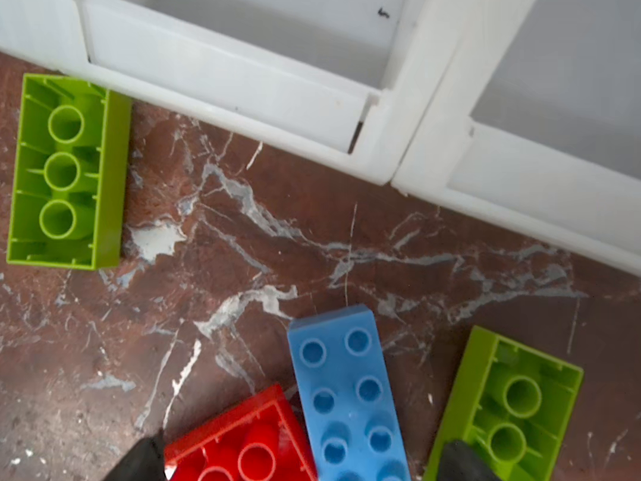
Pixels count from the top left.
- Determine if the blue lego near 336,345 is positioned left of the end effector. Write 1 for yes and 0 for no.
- 0
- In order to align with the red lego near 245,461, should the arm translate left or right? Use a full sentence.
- For alignment with the red lego near 245,461, the direction of travel is left.
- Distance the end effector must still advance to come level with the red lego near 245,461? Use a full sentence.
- Moving straight along its axis, the tool tip reaches the level of the red lego near 245,461 after 3.1 centimeters.
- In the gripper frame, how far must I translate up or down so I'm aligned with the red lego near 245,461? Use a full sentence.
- Measured in the wrist cam image, the red lego near 245,461's vertical distance from the end effector's aim line is 4.6 centimeters down.
